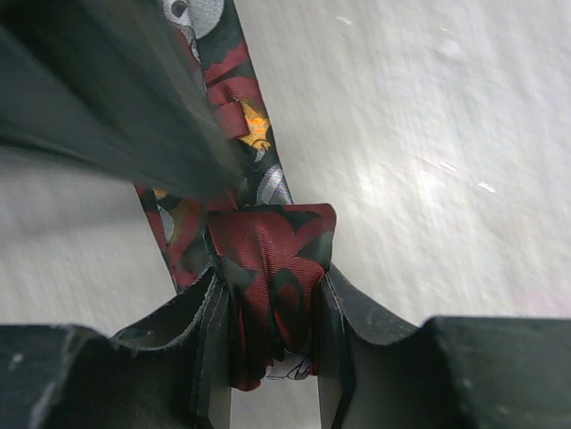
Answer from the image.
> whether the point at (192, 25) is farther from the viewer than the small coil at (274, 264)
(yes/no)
Yes.
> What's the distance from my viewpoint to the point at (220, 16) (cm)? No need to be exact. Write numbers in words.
Fifteen centimetres.
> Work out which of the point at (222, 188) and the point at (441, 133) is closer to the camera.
The point at (222, 188).
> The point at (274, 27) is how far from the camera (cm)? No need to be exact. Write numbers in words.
Sixteen centimetres.
